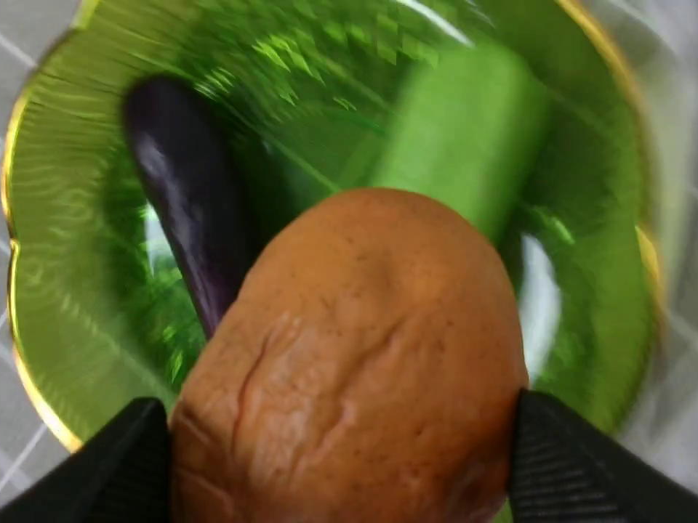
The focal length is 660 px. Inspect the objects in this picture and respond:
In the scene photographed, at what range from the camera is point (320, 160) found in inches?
11.25

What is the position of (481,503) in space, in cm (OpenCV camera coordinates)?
(2.2, 4.0, 10.8)

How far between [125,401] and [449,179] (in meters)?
0.17

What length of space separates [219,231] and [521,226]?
121mm

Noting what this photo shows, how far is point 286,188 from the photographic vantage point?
11.36 inches

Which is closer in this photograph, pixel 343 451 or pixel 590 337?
pixel 343 451

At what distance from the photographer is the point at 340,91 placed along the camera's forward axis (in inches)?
11.21

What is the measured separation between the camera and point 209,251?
26.1 cm

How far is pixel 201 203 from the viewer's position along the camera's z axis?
0.855ft

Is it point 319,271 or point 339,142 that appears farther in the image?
point 339,142

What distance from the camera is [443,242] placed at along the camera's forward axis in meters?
0.11

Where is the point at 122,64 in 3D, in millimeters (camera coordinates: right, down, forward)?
(-97, -85, 280)

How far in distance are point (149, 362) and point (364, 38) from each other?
17.0cm

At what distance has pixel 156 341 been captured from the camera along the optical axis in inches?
11.61

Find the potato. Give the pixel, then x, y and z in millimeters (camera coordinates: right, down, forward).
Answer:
(347, 363), at (0, 15, 97)

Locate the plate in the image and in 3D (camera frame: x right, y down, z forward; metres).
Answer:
(56, 240), at (-0.127, -0.009, 0.282)

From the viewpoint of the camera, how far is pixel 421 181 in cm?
23.5

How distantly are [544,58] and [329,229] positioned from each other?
0.17m
